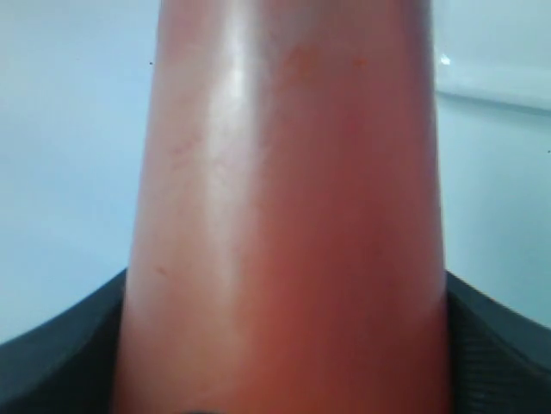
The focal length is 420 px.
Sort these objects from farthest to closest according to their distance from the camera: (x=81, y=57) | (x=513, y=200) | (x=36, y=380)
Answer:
(x=81, y=57) > (x=513, y=200) > (x=36, y=380)

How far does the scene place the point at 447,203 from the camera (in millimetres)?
291

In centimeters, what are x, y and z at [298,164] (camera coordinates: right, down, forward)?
(0.4, -0.4, 7.7)

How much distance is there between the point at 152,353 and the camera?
7.9 cm

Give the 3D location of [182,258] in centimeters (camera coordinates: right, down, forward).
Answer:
(-1.7, 1.3, 7.8)

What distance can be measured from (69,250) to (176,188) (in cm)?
42.7

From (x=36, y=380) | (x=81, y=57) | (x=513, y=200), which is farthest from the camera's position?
(x=81, y=57)

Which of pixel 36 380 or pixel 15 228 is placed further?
pixel 15 228

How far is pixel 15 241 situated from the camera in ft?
1.373

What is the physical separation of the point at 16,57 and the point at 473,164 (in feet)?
1.241

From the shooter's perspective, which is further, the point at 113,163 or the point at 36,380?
the point at 113,163

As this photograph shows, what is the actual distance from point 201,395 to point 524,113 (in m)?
0.235

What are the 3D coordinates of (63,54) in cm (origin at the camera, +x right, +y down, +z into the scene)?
(-19.5, -12.3, 39.7)

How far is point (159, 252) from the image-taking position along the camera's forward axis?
0.082 metres

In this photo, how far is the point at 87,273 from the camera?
0.474 metres

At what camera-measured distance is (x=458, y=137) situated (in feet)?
0.890

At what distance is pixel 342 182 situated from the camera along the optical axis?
0.256 feet

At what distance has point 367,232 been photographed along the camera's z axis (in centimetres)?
7.8

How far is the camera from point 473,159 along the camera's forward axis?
267mm

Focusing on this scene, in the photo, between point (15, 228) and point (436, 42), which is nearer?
point (436, 42)

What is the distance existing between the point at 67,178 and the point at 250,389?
416mm

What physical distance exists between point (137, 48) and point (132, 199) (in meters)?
0.164

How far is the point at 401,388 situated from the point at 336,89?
0.057 meters
